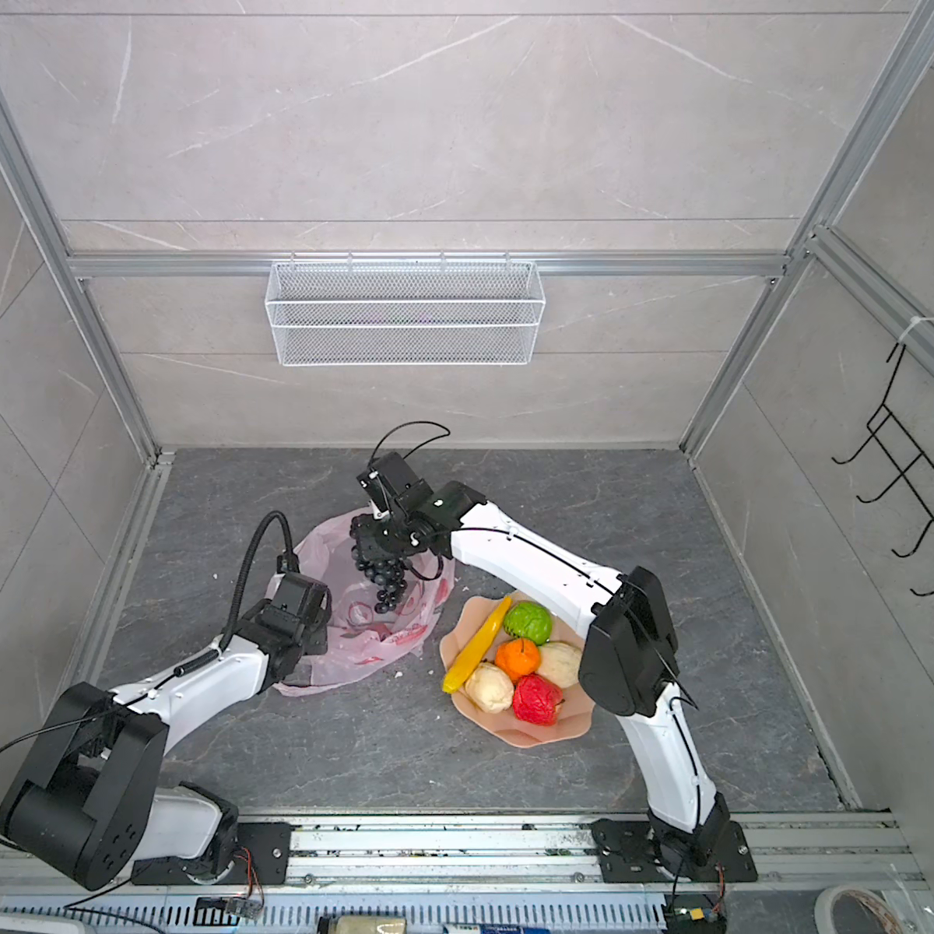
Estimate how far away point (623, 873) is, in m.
0.732
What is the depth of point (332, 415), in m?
1.205
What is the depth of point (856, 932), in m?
0.699
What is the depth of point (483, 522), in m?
0.630
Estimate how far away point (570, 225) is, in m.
0.904
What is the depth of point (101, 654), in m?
0.953
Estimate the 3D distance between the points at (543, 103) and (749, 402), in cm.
67.5
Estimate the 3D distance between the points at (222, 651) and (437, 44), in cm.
78.0
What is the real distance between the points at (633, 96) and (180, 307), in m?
0.779
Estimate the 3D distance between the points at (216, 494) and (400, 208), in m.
0.643
